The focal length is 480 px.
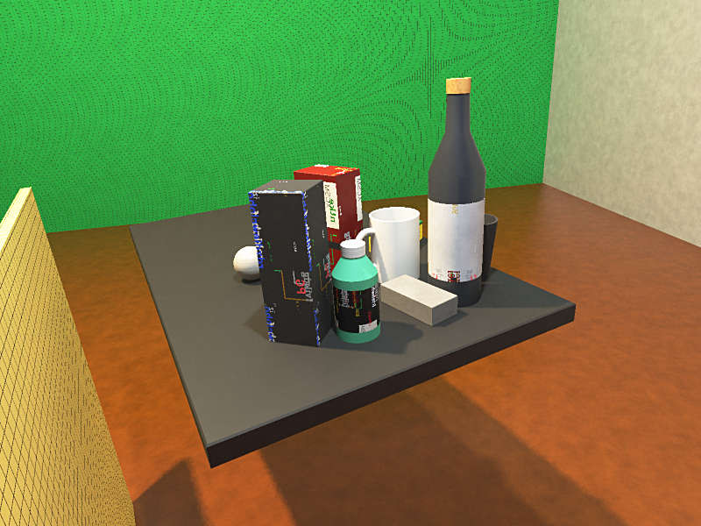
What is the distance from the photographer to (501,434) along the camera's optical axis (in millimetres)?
1590

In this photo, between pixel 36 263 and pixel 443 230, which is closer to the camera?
pixel 443 230

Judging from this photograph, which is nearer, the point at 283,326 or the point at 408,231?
the point at 283,326

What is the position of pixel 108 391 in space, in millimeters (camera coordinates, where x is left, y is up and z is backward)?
(989, -524, -1950)

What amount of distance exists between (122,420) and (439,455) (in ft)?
3.811

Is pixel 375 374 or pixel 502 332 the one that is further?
pixel 502 332

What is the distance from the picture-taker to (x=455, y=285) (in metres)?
0.661

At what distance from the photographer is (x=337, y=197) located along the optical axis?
720 millimetres

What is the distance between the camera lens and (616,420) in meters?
1.617

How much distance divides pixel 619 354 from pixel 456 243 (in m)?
1.691

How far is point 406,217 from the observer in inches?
30.87

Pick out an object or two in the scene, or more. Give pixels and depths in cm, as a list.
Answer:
- mug (394, 242): 72.8 cm
- bottle (356, 294): 57.7 cm
- box (293, 259): 56.1 cm
- block (419, 299): 64.2 cm

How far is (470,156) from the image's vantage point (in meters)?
0.605

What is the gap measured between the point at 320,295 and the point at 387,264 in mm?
180

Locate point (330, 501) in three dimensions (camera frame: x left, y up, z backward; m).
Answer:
(0.057, -0.692, -1.385)

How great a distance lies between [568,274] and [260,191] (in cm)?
254.0

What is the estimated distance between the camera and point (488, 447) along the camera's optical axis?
1.540 meters

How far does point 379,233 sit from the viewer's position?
732 millimetres
